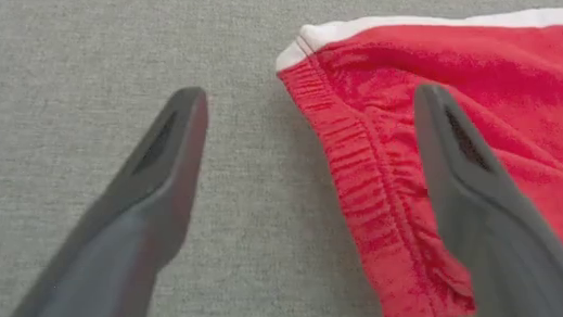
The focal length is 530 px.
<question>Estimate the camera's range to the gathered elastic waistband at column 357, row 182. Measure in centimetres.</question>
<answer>About 18.0 cm.</answer>
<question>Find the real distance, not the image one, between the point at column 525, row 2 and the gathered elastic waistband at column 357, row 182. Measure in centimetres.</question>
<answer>Roughly 19.9 cm in a straight line.</answer>
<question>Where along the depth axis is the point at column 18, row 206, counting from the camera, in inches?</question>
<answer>It's about 7.4 in away.</answer>
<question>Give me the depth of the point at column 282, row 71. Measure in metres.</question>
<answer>Around 0.216 m.</answer>
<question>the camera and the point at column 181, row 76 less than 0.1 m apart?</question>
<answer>no</answer>
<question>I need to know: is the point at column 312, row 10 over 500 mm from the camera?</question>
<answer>no</answer>
